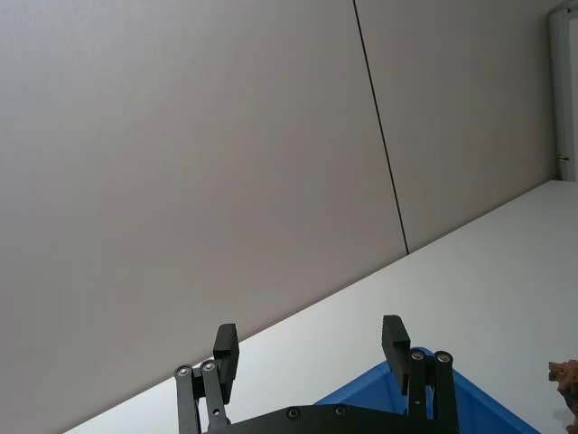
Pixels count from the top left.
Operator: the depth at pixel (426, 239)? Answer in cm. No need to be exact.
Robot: 71 cm
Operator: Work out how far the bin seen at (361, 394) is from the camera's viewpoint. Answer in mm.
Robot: 336 mm
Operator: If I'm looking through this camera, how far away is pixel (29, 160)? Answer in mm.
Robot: 432 mm
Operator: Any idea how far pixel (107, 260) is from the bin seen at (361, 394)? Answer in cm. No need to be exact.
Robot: 37 cm
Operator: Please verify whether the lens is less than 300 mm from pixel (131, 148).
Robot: no
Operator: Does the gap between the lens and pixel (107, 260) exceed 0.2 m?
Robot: yes
